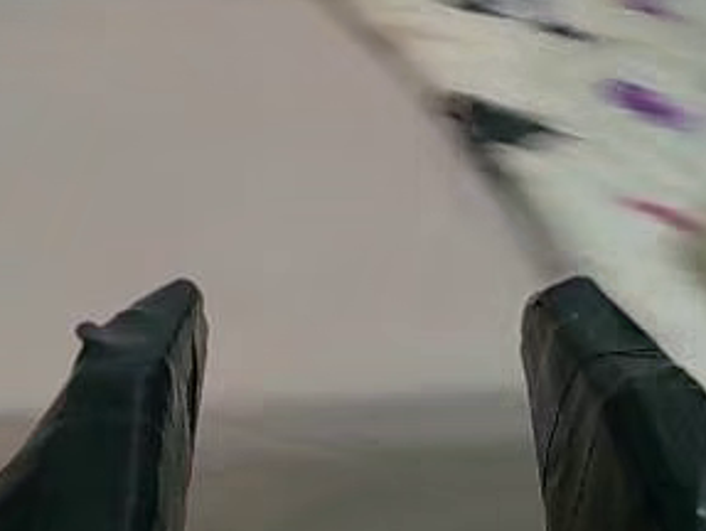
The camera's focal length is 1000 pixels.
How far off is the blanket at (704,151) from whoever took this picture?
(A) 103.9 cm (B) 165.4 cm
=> (A) 103.9 cm
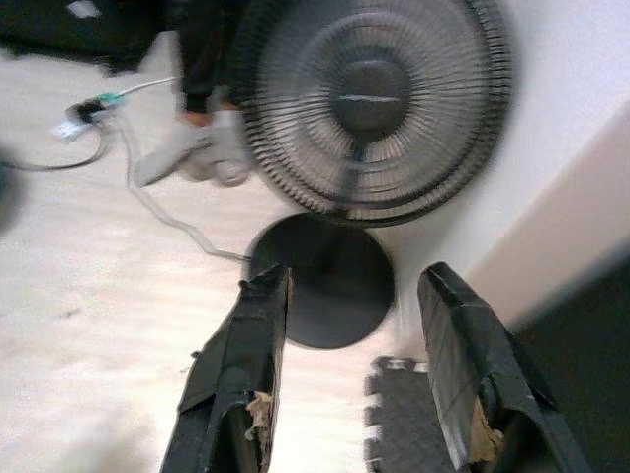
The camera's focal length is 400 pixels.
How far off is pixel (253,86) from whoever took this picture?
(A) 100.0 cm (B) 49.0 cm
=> (B) 49.0 cm
